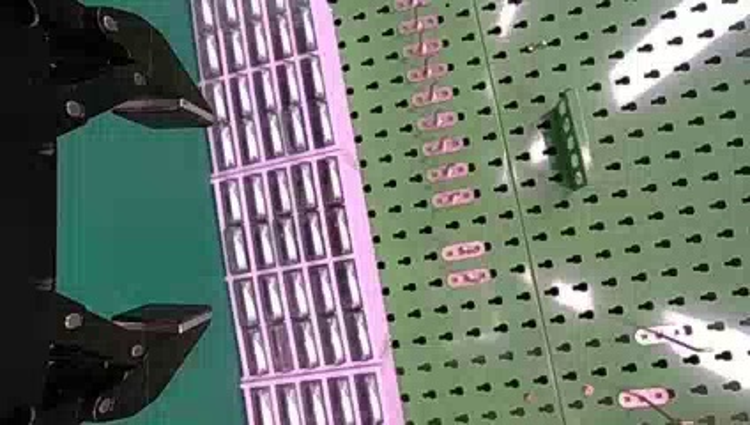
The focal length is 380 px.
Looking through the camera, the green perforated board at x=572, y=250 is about 679mm away.
